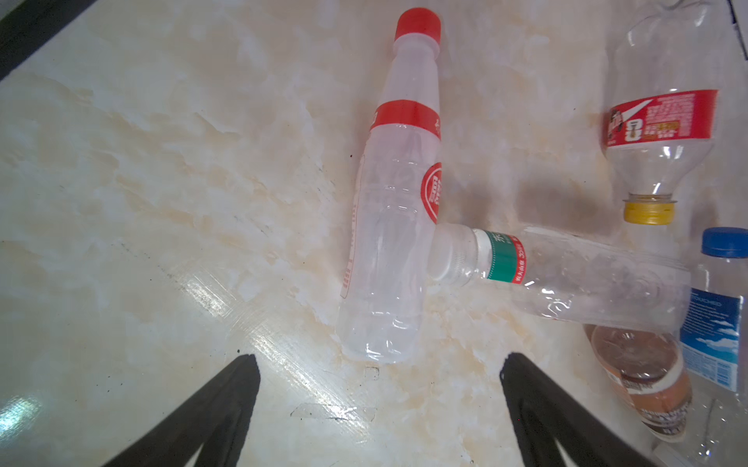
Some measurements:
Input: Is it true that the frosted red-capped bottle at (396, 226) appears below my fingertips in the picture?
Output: no
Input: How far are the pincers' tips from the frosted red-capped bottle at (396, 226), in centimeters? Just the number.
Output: 7.6
